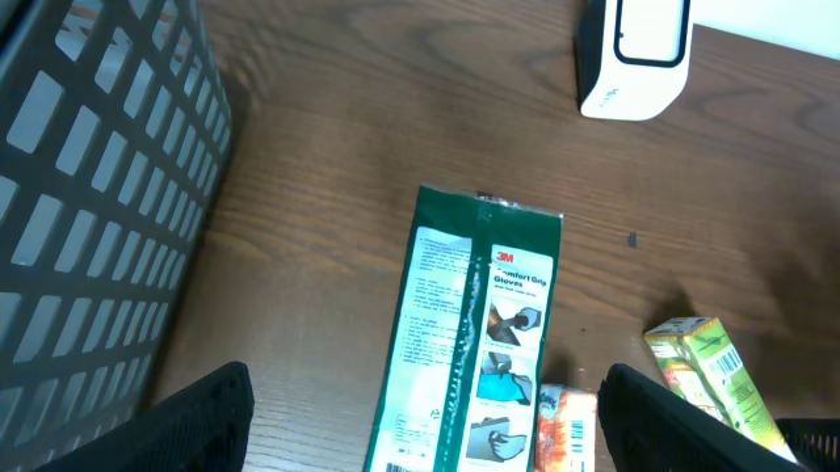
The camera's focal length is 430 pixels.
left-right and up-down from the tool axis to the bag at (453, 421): right by 2.5 cm, down by 21.5 cm
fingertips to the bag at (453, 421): 27.7 cm
